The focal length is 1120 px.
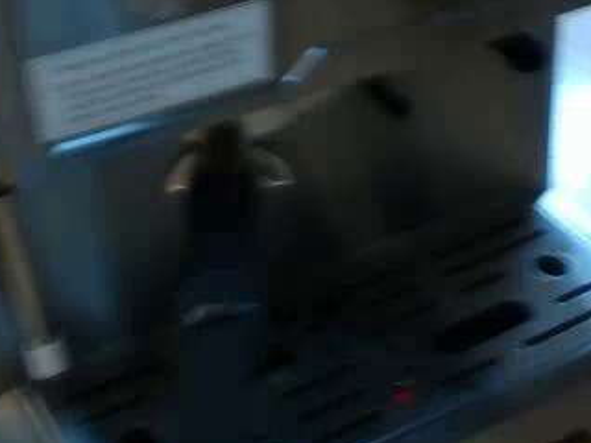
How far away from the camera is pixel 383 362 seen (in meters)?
0.50

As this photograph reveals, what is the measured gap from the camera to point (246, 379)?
11.61 inches

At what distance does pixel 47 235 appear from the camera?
0.45 m

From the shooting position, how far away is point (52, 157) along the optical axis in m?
0.31

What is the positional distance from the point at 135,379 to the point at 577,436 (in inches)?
8.39

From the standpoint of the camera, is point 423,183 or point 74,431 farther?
point 423,183

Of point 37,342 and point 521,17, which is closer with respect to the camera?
point 521,17

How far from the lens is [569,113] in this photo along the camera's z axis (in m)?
0.78

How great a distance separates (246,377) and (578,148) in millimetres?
498

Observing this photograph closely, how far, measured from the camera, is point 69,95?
0.31 metres

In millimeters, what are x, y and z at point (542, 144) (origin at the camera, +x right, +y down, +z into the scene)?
(129, -40, 589)

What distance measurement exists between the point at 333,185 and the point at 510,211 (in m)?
0.12

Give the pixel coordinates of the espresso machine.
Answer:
[198, 71]

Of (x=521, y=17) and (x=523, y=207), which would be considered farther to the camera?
(x=523, y=207)

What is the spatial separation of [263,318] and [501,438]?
0.649 feet

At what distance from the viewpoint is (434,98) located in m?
0.53

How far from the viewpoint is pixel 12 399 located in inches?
19.02

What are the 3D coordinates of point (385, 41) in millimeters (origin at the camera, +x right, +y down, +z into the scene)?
(28, -56, 353)
